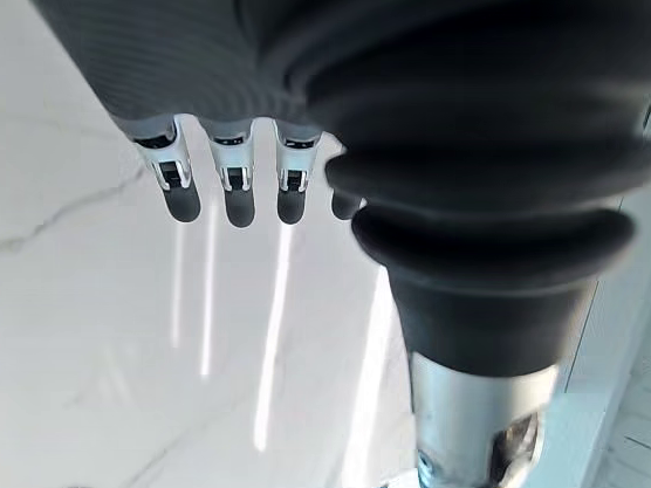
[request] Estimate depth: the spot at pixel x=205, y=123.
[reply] about 10.8 centimeters
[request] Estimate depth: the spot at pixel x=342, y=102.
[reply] about 5.2 centimeters
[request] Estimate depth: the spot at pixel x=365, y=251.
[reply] about 6.8 centimeters
